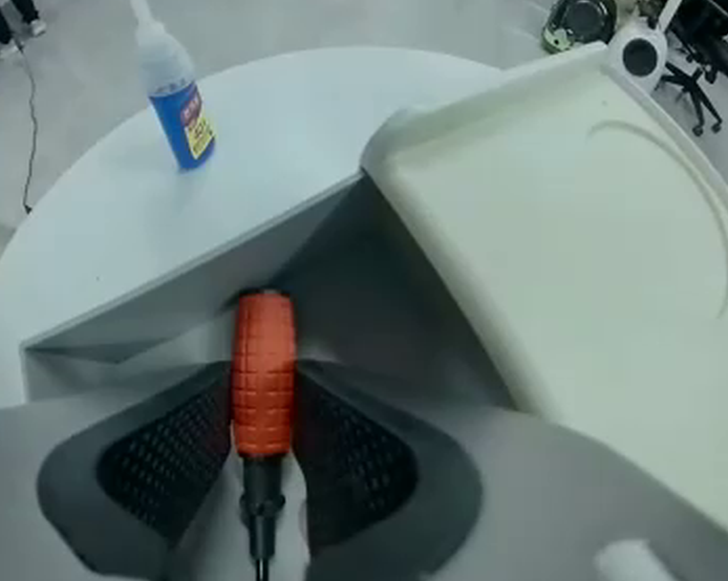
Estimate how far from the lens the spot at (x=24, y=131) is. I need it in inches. Approximately 29.4 in.
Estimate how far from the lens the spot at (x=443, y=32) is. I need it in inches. Approximately 50.6 in.
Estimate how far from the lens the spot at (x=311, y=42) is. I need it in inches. Approximately 45.1 in.
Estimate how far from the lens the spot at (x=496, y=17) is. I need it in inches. Approximately 55.5 in.
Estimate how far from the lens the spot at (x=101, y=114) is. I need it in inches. Approximately 33.5 in.
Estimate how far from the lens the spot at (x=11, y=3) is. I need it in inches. Approximately 25.7 in.
